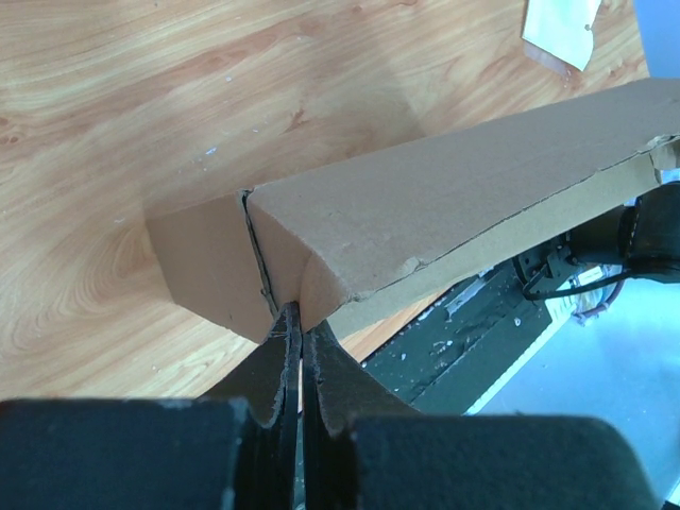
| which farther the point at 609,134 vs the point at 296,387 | the point at 609,134 |
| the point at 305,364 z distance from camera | 10 centimetres |
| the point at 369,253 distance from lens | 13 centimetres |
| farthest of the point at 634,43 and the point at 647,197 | the point at 634,43 |
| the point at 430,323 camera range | 44 centimetres |
